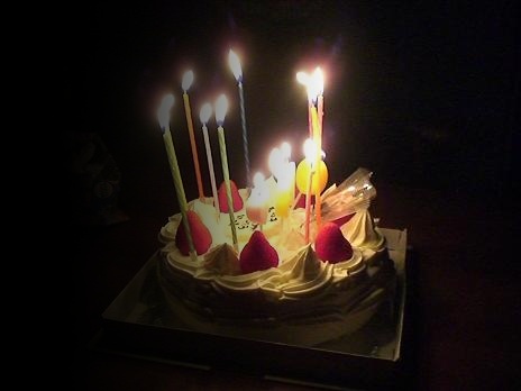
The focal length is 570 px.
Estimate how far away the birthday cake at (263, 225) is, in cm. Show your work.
Endpoints: (233, 51), (233, 326)
Real size ~ 21.1 cm
Apparent size = 326 - 51 = 275 px
Depth = focal length * real size / apparent size = 570 * 21.1 / 275 = 43.7 cm
